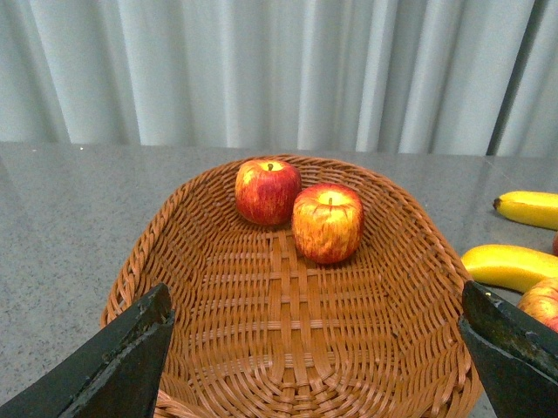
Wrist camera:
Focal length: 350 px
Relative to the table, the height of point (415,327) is 0.028 m.
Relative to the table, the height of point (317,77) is 0.130 m.
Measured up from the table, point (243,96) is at 0.095 m.
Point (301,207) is 0.071 m above the table.
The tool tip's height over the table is 0.151 m.
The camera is 0.220 m above the table.
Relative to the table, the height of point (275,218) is 0.039 m.
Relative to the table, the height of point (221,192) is 0.047 m.
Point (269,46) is 0.175 m above the table.
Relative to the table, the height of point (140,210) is 0.000 m.
